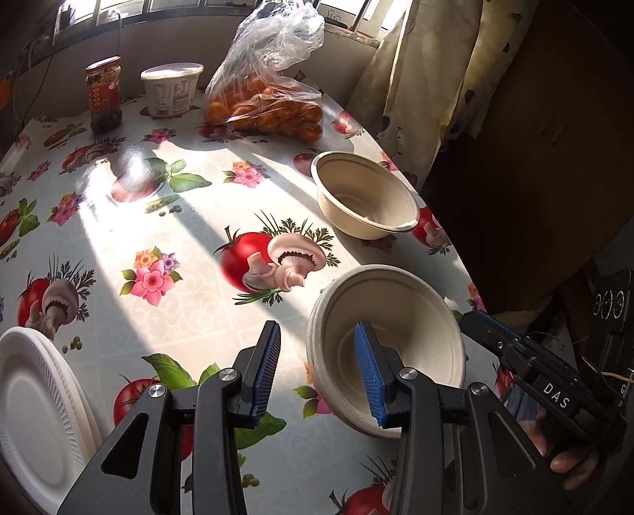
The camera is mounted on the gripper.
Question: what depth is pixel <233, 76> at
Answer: About 27.7 cm.

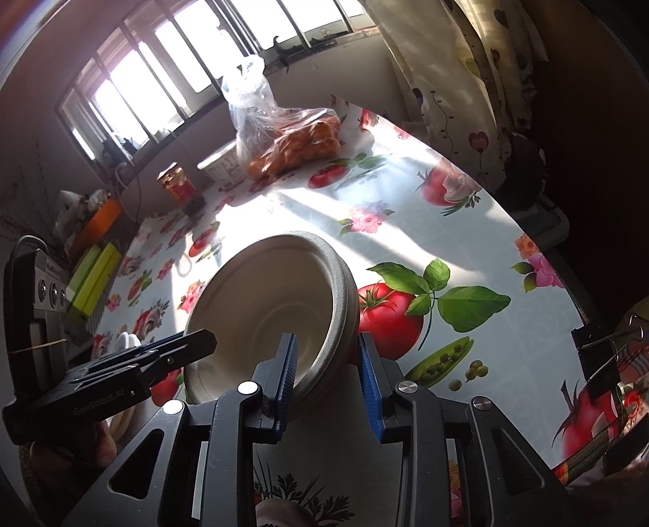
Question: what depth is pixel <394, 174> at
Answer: About 28.0 cm.

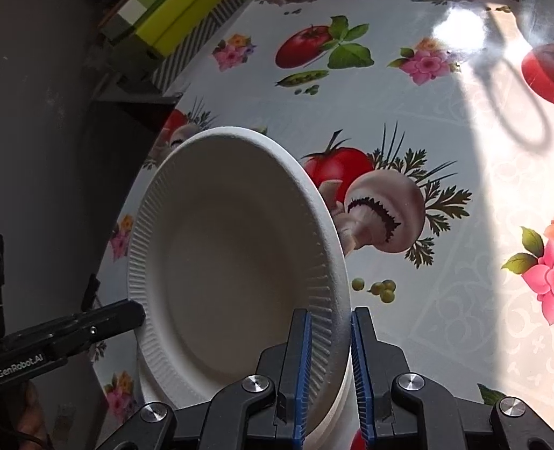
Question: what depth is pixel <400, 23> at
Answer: About 24.1 cm.

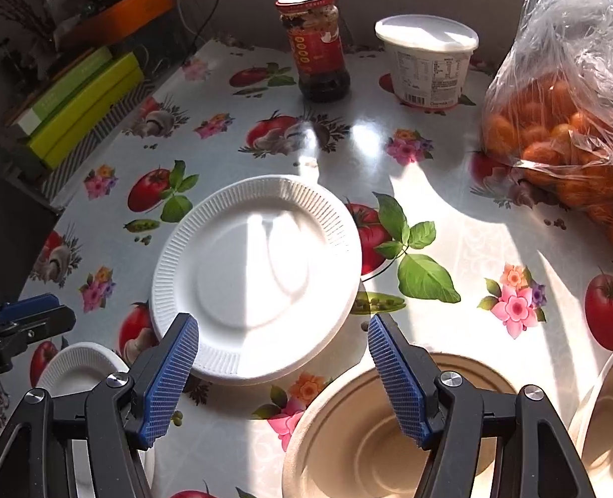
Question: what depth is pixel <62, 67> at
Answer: About 37.7 cm.

